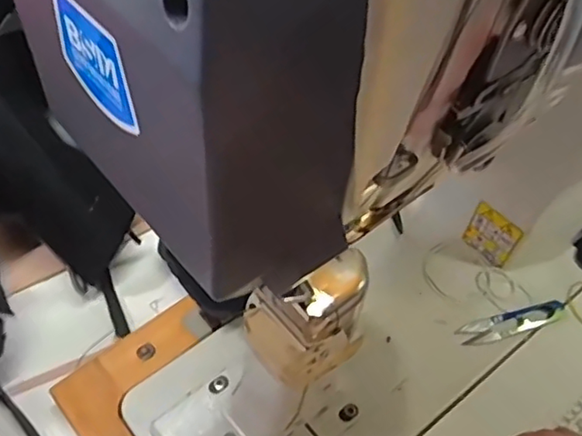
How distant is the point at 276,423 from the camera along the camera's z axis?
0.436 meters

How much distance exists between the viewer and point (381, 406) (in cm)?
48.7

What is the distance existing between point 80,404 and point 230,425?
0.128m

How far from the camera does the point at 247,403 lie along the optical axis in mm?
442

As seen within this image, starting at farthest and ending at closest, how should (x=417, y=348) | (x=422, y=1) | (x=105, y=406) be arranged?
(x=417, y=348), (x=105, y=406), (x=422, y=1)

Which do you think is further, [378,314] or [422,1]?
[378,314]

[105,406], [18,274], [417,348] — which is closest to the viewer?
[105,406]

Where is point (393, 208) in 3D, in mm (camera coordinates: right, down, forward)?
(53, -4, 310)

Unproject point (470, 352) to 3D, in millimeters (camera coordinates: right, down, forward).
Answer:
(159, 120, 528)

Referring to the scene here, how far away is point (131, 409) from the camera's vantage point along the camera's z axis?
0.472 meters

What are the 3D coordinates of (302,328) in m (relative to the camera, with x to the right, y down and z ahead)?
(0.007, 0.065, 0.344)

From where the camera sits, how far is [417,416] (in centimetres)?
48.7

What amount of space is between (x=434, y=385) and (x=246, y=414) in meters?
0.168

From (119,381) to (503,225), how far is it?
1.222 ft

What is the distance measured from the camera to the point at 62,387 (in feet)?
1.587

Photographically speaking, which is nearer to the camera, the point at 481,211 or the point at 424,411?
the point at 424,411

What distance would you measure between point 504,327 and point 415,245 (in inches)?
4.47

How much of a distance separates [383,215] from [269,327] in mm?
105

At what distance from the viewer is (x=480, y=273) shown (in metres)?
0.581

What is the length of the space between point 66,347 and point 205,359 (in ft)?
0.490

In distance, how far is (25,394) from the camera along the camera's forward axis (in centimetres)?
51.0

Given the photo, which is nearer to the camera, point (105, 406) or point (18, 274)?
point (105, 406)

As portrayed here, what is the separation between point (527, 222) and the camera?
557 millimetres
